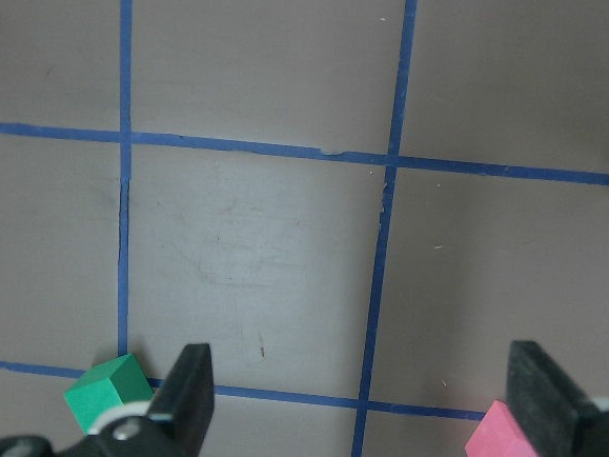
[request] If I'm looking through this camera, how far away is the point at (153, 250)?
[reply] 45.7 centimetres.
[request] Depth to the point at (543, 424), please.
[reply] 11.7 centimetres.
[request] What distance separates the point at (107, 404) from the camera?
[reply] 43.1 centimetres.
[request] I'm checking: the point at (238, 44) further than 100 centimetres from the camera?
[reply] No.
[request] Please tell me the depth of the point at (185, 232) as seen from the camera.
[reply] 45.1 centimetres.
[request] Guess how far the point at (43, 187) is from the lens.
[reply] 45.4 centimetres.
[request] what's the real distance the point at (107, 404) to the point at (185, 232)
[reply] 16.3 centimetres.
